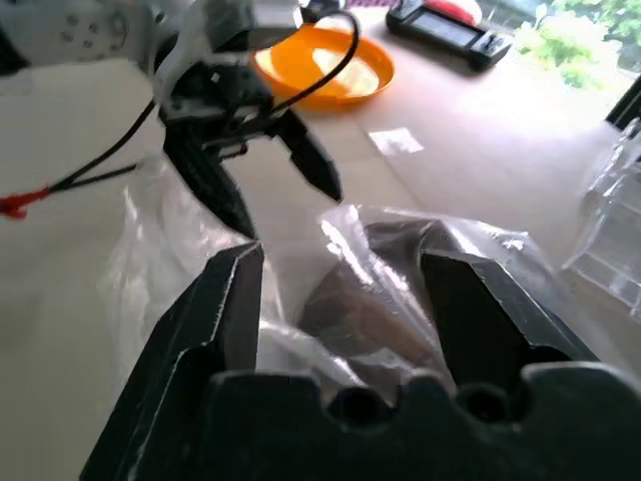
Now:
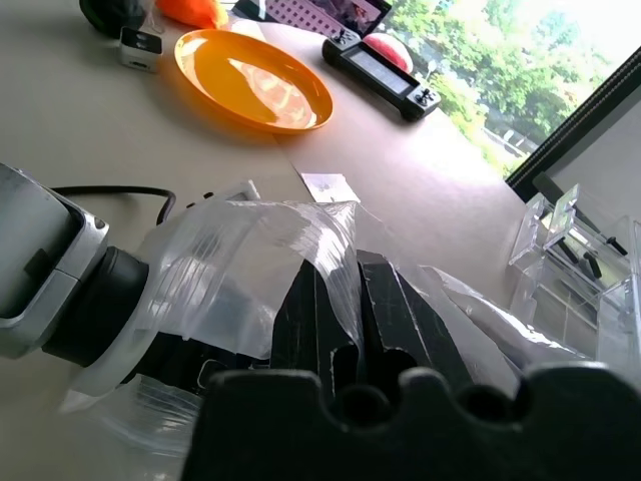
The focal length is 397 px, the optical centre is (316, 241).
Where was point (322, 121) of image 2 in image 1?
[384, 84]
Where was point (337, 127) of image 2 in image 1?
[402, 87]
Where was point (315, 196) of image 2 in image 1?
[382, 151]
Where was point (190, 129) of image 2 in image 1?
hidden
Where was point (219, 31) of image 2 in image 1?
hidden
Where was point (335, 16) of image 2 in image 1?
out of view
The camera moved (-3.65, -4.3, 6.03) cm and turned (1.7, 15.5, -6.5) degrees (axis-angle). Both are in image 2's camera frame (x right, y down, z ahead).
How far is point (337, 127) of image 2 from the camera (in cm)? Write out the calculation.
Same point in image 1: (402, 87)
Lens distortion: small
Corrected for the turn = (402, 87) rotated by (-1.7, -15.5, 6.5) degrees = (309, 109)
Shift in x = 309 - 337 = -28 px
Pixels from centre = 309 - 316 = -7 px
Depth = (focal length * move right - pixels from centre * move ahead) / shift = (397 * (-3.65) - (-7) * 6.03) / (-28) = (-1449.05 - (-42.21)) / (-28) = -1406.84 / (-28) = 50.2 cm
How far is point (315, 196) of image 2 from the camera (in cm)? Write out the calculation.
Same point in image 1: (382, 151)
Lens distortion: small
Corrected for the turn = (382, 151) rotated by (-1.7, -15.5, 6.5) degrees = (283, 166)
Shift in x = 283 - 315 = -32 px
Pixels from centre = 283 - 316 = -33 px
Depth = (focal length * move right - pixels from centre * move ahead) / shift = (397 * (-3.65) - (-33) * 6.03) / (-32) = (-1449.05 - (-198.99)) / (-32) = -1250.06 / (-32) = 39.1 cm
